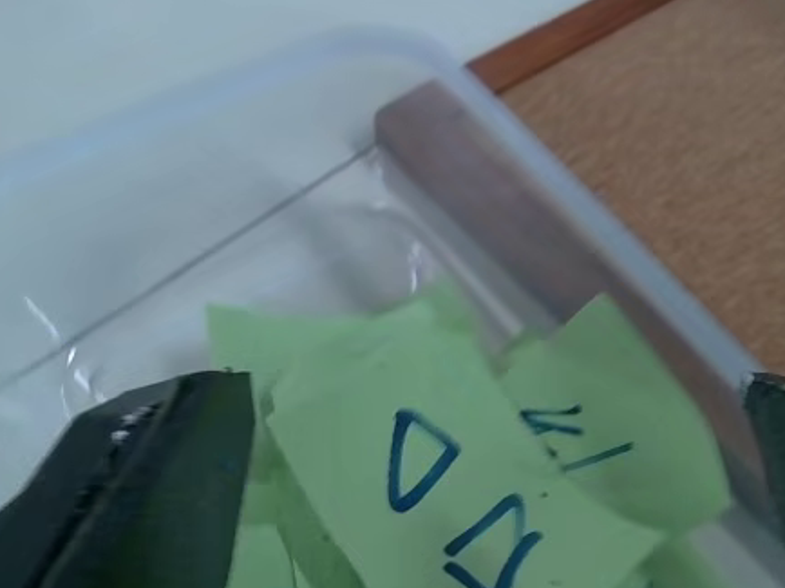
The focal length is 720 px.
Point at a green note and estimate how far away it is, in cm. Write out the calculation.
Pixel: (476, 547)
Edge pixels: (362, 577), (522, 425)
Size in pixels = sqrt((522 - 362)**2 + (577 - 425)**2) = 221 px
Physical size ~ 4.8 cm
Depth = focal length * physical size / size in pixels = 720 * 4.8 / 221 = 15.6 cm
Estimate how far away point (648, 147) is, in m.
0.237
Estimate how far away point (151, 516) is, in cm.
6.7
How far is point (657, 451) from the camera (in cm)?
15.6
